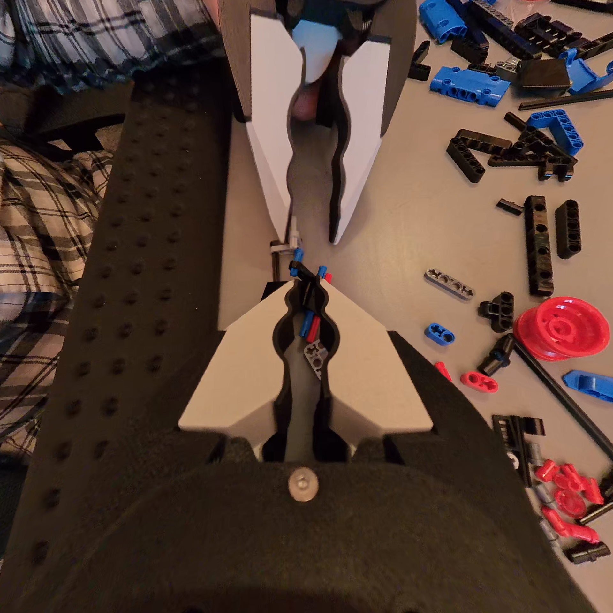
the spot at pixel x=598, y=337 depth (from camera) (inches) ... 4.9
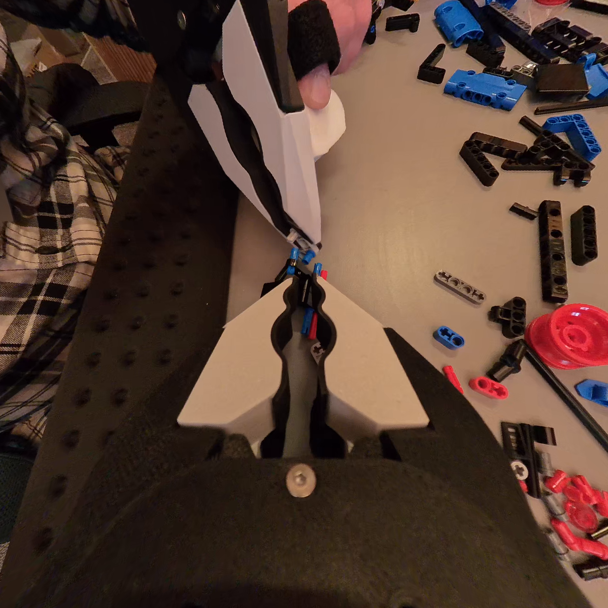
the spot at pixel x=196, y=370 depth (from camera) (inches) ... 3.0
